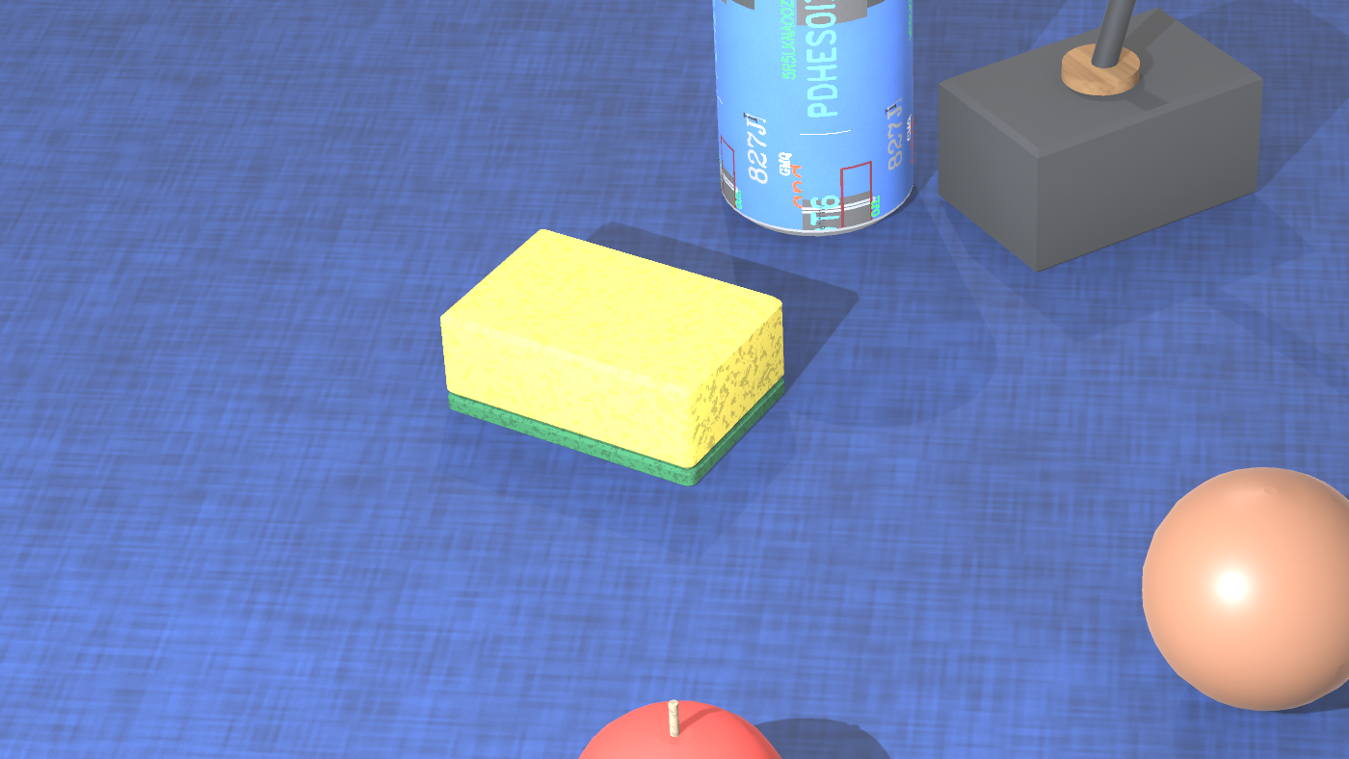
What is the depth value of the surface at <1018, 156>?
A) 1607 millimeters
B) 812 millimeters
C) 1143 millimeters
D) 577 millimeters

C

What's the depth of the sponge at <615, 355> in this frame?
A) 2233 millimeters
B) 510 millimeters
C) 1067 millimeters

C

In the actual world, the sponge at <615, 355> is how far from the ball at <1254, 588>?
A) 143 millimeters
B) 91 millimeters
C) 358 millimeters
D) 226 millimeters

D

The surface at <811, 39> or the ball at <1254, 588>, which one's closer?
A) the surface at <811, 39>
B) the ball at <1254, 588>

B

